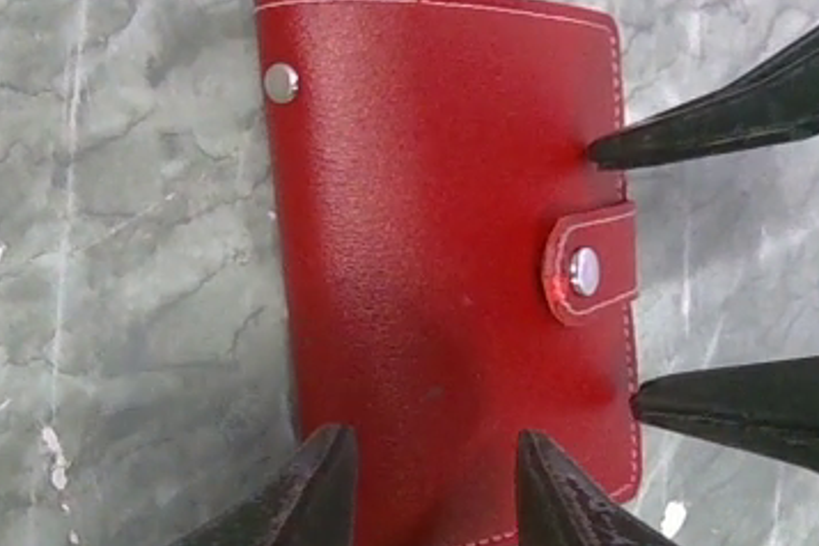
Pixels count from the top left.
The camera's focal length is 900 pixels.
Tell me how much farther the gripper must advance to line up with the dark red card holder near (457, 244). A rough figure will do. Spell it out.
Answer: four centimetres
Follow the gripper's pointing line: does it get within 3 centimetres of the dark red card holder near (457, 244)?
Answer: yes
